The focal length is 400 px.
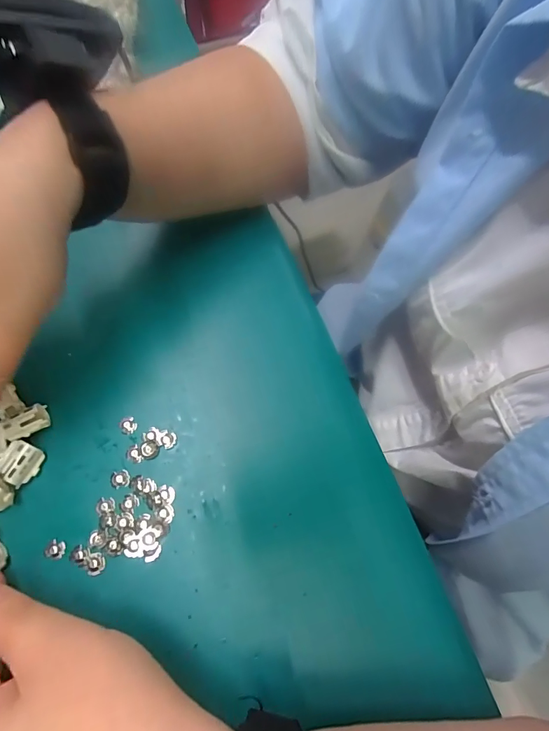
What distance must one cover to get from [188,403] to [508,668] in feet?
1.346

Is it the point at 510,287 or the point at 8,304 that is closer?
the point at 8,304

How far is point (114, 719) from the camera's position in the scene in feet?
0.407

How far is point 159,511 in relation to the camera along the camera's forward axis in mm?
210

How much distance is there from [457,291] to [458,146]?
0.070 m

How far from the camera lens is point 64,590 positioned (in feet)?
0.626

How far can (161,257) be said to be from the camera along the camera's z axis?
0.959 ft

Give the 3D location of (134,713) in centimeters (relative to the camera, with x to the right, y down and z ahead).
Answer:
(-4.7, 11.7, 12.7)

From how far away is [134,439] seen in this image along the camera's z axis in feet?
0.742

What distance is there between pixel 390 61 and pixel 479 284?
0.442ft

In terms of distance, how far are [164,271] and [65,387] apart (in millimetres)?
111

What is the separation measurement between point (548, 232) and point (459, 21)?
11.4cm

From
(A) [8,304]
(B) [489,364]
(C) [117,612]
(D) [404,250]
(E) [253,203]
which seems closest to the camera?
(A) [8,304]

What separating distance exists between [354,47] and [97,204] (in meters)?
0.171

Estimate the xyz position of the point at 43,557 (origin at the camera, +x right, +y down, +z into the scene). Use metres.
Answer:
(-0.121, 0.100, 0.199)

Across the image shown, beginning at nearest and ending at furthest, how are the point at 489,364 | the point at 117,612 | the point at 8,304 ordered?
the point at 8,304 < the point at 117,612 < the point at 489,364

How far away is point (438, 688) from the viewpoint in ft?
0.607

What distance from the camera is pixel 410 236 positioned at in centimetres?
23.2

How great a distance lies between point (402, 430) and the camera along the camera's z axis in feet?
1.011

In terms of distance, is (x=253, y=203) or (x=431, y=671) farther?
(x=253, y=203)

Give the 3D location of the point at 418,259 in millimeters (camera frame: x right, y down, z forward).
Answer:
(82, -60, 233)

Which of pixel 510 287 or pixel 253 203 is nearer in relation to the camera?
pixel 510 287

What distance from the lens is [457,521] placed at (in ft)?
0.953
